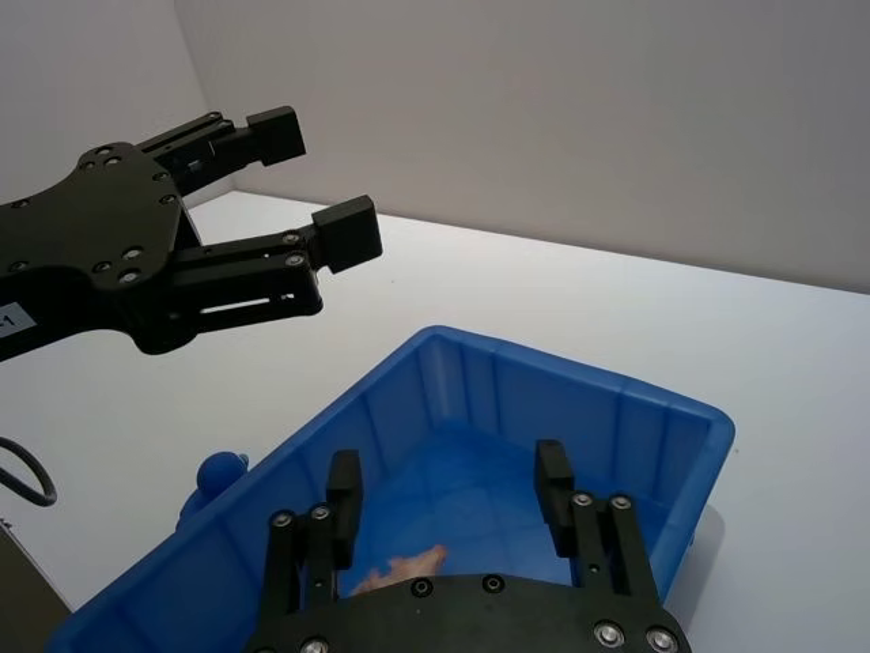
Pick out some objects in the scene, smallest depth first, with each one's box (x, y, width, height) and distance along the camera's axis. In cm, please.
blue toy figure: [177, 452, 72, 77], 30.0 cm
blue plastic bin: [49, 326, 685, 327], 35.5 cm

